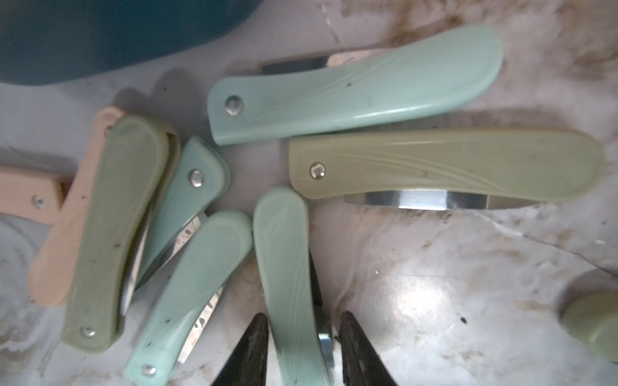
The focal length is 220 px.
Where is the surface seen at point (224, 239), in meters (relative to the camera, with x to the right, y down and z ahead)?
(-0.031, 0.014, 0.083)

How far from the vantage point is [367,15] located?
0.242 ft

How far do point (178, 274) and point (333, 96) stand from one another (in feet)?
0.285

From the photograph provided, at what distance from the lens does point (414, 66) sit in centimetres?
6.7

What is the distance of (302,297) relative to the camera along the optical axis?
0.079m

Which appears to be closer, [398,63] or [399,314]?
[398,63]

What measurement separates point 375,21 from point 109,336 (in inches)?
5.93

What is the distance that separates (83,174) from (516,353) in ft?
0.599

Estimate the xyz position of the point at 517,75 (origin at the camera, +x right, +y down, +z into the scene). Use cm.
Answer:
(7.0, -3.9, 7.2)

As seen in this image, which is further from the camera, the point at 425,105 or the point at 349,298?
the point at 349,298

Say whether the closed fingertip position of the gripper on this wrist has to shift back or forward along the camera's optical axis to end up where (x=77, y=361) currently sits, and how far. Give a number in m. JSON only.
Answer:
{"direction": "forward", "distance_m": 0.020}

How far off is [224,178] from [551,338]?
14.0cm

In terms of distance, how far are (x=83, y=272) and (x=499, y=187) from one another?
5.89 inches

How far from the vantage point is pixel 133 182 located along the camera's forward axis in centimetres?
7.5

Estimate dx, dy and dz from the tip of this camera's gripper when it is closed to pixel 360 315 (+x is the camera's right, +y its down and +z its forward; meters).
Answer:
(0.023, -0.005, -0.004)

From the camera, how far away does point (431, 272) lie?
0.281 ft

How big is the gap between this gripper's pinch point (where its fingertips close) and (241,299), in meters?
0.030

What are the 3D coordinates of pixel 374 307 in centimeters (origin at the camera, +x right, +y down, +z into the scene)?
(2.9, 4.2, 9.0)

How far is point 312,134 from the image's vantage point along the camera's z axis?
77mm

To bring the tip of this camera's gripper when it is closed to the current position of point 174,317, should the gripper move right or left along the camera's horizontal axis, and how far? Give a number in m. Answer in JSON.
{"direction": "left", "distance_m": 0.055}

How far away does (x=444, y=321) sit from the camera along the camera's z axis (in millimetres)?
88

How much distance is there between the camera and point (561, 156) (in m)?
0.066

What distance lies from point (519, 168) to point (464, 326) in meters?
0.061

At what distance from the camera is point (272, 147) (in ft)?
0.276
